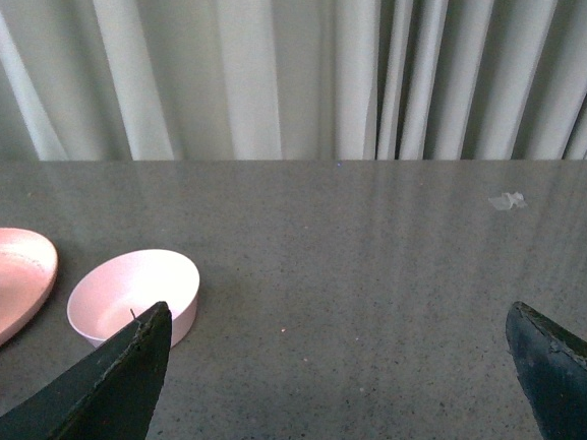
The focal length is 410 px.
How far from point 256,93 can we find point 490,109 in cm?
38.7

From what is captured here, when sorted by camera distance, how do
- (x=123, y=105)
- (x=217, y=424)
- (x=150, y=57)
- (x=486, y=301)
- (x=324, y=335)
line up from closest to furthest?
(x=217, y=424)
(x=324, y=335)
(x=486, y=301)
(x=150, y=57)
(x=123, y=105)

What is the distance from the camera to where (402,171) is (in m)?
0.68

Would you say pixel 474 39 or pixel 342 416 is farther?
pixel 474 39

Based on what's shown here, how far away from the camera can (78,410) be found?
6.6 cm

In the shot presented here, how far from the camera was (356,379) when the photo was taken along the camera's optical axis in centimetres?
34.6

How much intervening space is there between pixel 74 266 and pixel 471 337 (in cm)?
44.4

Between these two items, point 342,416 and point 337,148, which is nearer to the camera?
point 342,416

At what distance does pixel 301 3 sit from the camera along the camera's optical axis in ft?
1.91

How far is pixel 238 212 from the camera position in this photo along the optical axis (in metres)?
0.57

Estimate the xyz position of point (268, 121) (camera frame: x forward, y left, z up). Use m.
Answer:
(0.678, 0.042, 0.164)

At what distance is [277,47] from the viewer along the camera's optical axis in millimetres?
606

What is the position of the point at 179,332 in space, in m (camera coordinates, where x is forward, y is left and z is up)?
(0.372, 0.104, -0.103)

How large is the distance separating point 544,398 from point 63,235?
0.58 metres

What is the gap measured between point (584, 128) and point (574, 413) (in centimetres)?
74.0

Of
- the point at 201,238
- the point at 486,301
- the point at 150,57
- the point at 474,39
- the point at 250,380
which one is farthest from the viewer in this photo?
the point at 150,57

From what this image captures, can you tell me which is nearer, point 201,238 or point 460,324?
point 460,324

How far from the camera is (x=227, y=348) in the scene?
1.239ft

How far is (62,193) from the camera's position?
0.63m

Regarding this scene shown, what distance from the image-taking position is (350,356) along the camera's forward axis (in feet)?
1.20

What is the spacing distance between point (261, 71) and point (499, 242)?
1.384 feet

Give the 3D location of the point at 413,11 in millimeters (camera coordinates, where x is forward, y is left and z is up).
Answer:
(575, -173, 300)

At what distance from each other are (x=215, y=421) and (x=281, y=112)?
0.49 meters
